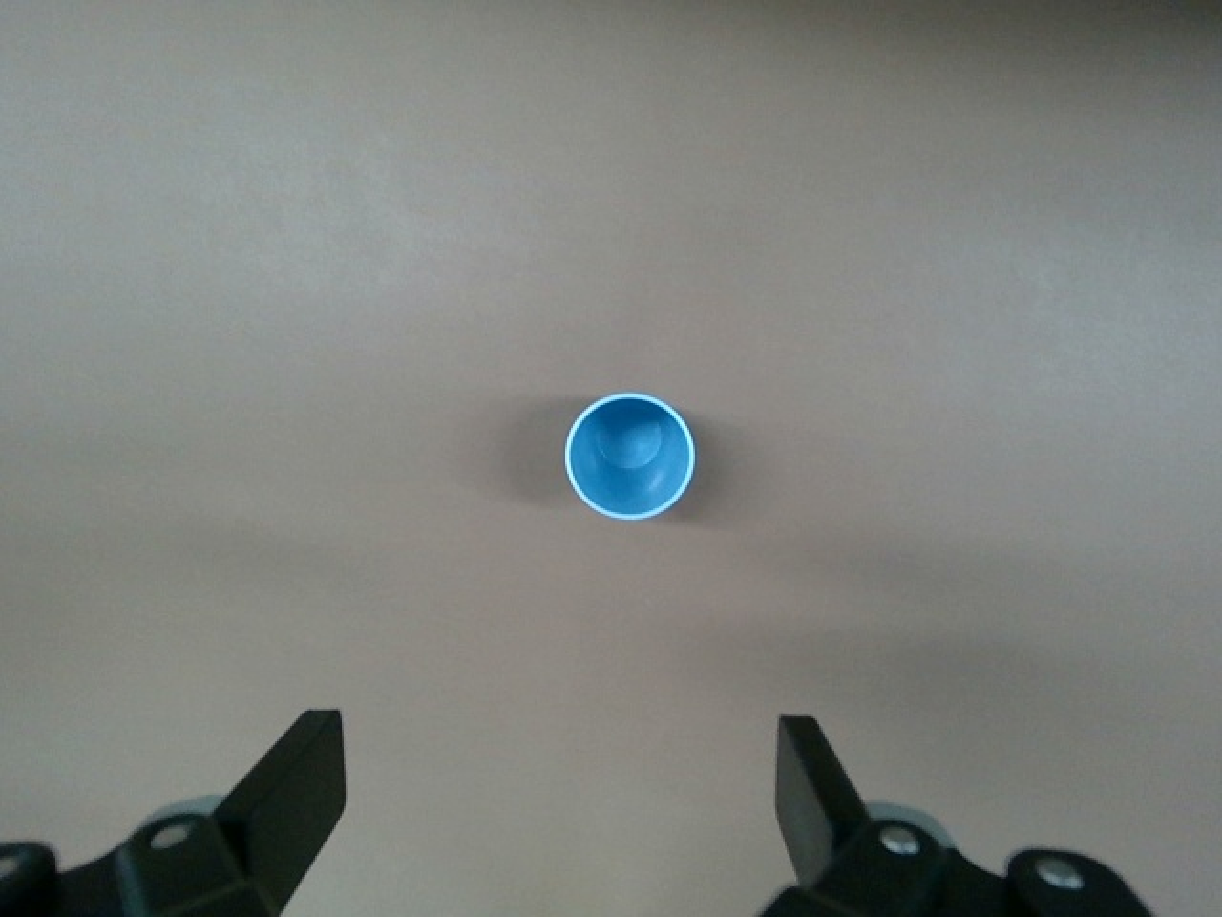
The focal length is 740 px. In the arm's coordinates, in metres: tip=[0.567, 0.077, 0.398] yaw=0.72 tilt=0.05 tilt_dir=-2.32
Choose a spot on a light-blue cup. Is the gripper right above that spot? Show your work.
Light-blue cup: pixel (631, 449)
Going straight down, the gripper lands at: (621, 483)
Gap right in the image ≈ 0.007 m
Gap up in the image ≈ 0.020 m
Image right, in the arm's axes = (cos(yaw), sin(yaw)) = (cos(0.72), sin(0.72)) = (0.752, 0.659)
Image up, in the arm's axes = (-sin(yaw), cos(yaw)) = (-0.659, 0.752)
Move = gap right × image right + gap up × image up = 0.007 × (0.752, 0.659) + 0.020 × (-0.659, 0.752) = (-0.008, 0.020) m
New position = tip + move = (0.567, 0.077) + (-0.008, 0.020) = (0.559, 0.097) m
Distance to move = √((-0.008)² + 0.020²) = 0.022 m
Lined up (within 0.02 m)? 0.022 ≥ 0.02, so no
